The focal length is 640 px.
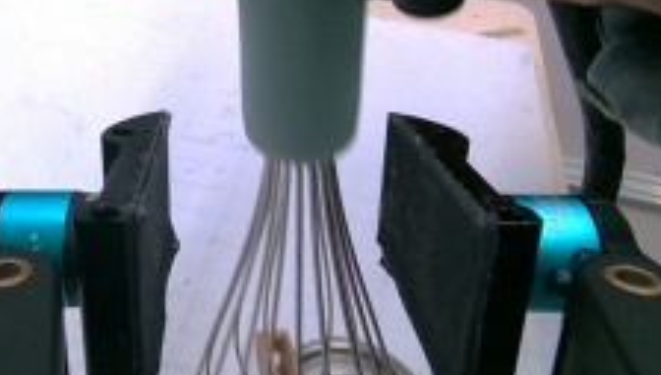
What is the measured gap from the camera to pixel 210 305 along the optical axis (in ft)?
1.08

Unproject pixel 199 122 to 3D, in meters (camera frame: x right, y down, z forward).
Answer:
(-0.089, -0.044, 0.425)

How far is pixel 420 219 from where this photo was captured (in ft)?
0.32

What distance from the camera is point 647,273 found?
0.248 ft

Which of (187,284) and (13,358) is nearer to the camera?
(13,358)

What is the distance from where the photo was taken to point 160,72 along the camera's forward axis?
0.46 m

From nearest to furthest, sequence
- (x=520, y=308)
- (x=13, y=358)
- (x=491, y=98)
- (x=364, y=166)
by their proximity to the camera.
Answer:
1. (x=13, y=358)
2. (x=520, y=308)
3. (x=364, y=166)
4. (x=491, y=98)

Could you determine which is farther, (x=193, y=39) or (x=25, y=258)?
(x=193, y=39)

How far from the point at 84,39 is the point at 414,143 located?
44.0cm

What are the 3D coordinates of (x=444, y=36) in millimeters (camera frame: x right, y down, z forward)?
(91, -125, 546)

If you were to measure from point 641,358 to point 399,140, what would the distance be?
5.3 cm

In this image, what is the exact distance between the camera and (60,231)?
0.248 ft

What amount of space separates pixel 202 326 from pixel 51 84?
0.23 metres

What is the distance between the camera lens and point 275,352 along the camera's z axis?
29.4 cm

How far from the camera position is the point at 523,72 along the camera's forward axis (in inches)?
20.69

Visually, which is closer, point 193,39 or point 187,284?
point 187,284

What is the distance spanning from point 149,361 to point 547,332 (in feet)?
1.00

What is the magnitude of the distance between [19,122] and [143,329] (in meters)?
0.37

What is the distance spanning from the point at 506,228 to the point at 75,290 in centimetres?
5.2

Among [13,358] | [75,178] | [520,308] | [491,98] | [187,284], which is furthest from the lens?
[491,98]

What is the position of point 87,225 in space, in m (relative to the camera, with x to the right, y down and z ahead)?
(-0.029, 0.005, 0.072)

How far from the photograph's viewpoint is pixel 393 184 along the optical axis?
113mm

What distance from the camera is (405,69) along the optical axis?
50.6cm
